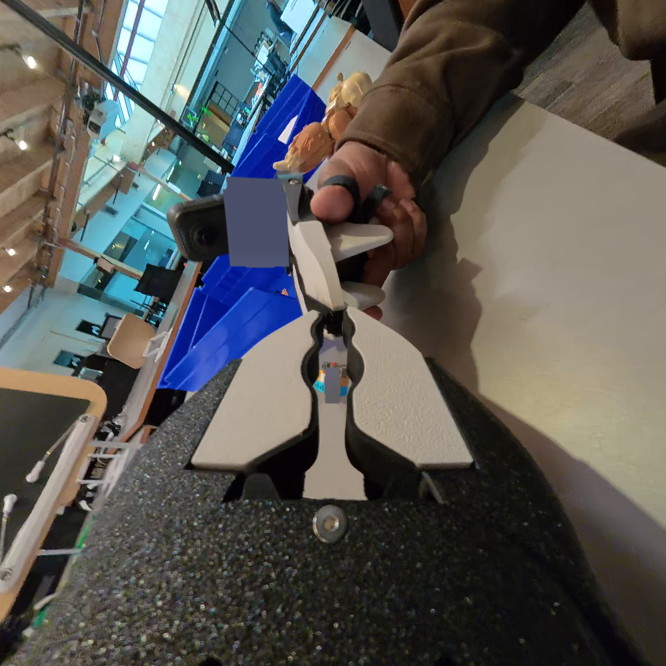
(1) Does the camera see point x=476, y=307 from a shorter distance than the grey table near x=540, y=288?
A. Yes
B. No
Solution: B
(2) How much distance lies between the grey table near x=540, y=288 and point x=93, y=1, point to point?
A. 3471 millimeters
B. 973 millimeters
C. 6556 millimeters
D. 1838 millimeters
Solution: C
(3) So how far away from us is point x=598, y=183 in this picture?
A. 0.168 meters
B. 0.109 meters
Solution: A
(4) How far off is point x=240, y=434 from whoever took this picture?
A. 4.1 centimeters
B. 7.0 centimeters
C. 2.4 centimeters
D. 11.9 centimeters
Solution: B
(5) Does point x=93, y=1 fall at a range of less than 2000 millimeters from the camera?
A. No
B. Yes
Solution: A
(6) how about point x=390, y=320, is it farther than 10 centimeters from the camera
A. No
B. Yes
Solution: B
